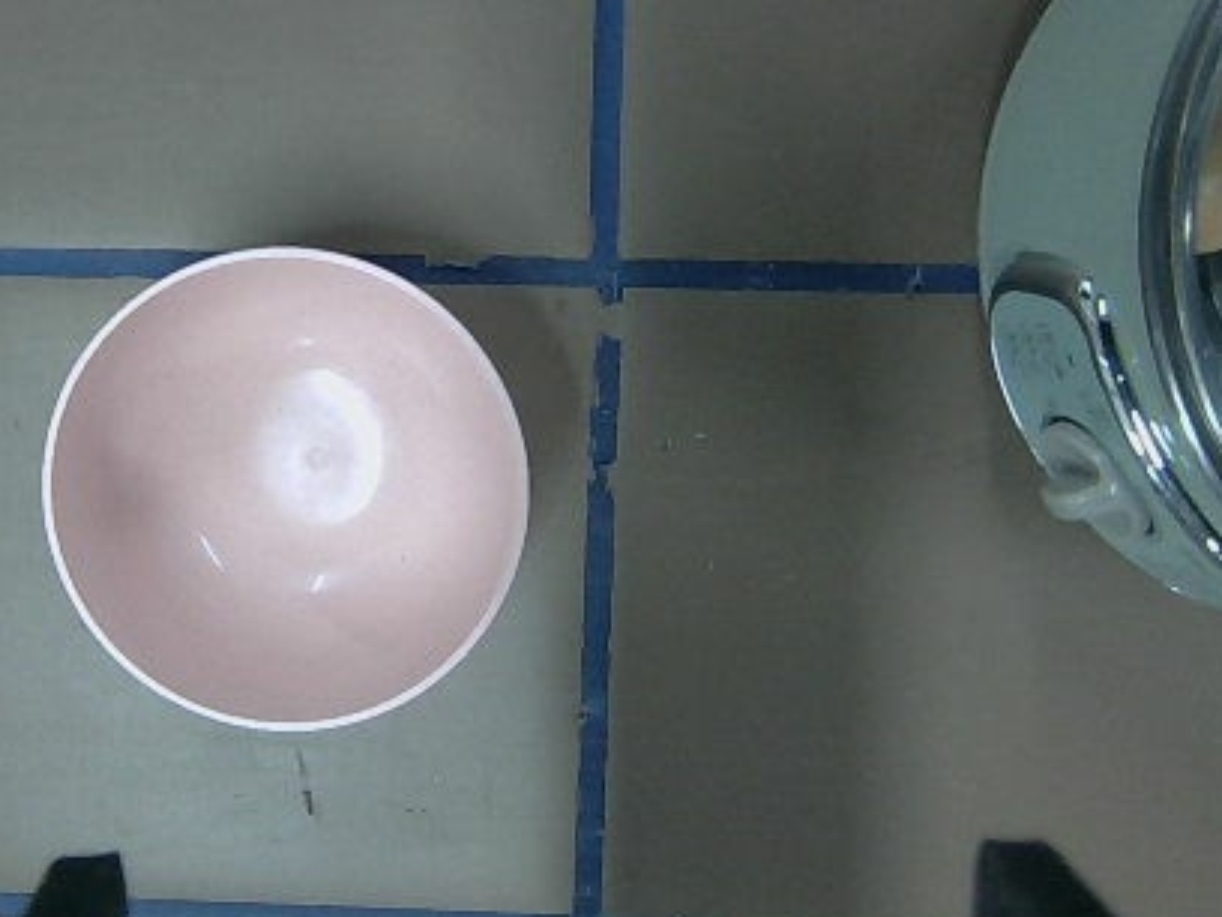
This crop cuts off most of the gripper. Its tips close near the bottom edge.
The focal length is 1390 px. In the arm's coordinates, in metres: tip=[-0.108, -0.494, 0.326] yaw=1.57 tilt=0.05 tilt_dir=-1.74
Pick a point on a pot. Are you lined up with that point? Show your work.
Pot: at (1181, 217)
Going straight down, the gripper lands at: (522, 499)
Offset right in the image ≈ 0.165 m
Offset up in the image ≈ 0.081 m
Image right, in the arm's axes = (cos(yaw), sin(yaw)) = (cos(1.57), sin(1.57)) = (0.001, 1.000)
Image up, in the arm's axes = (-sin(yaw), cos(yaw)) = (-1.000, 0.001)
Move = offset right * image right + offset up * image up = 0.165 * (0.001, 1.000) + 0.081 * (-1.000, 0.001) = (-0.081, 0.165) m
Target = tip + move = (-0.108, -0.494) + (-0.081, 0.165) = (-0.189, -0.329) m
Length of the move = sqrt((-0.081)^2 + 0.165^2) = 0.184 m
Lined up (within 0.02 m)? 0.184 >= 0.02, so no
